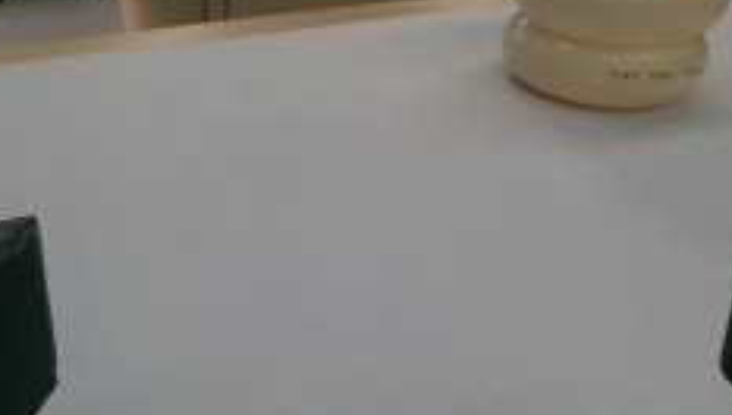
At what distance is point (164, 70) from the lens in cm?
38.5

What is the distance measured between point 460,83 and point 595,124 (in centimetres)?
7.7

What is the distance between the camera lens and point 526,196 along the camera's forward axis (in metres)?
0.284

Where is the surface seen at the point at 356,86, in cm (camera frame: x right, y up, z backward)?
(-0.6, 6.6, -37.7)

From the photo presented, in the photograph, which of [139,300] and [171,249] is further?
[171,249]

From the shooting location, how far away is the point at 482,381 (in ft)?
0.637

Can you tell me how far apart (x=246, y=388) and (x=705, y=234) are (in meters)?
0.184

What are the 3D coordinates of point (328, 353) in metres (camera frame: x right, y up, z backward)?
(-0.011, -0.043, -0.200)

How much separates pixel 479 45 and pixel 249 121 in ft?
0.581

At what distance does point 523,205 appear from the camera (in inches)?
10.93

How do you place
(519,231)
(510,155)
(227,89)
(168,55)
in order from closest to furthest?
(519,231)
(510,155)
(227,89)
(168,55)

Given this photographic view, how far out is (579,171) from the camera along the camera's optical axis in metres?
0.304

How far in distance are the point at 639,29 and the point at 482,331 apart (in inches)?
7.45

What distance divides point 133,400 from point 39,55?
0.350 meters

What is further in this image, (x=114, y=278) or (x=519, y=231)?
(x=519, y=231)

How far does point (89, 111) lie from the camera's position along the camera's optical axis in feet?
1.101

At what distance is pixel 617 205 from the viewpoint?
281 millimetres

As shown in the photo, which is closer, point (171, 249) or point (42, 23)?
point (171, 249)

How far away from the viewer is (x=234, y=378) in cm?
18.9

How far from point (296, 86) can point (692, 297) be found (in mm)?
225

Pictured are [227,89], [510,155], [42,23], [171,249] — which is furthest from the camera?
[42,23]

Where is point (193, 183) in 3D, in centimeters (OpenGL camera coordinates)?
(-7.2, 1.0, -28.0)

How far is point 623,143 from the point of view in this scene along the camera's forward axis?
0.330 m
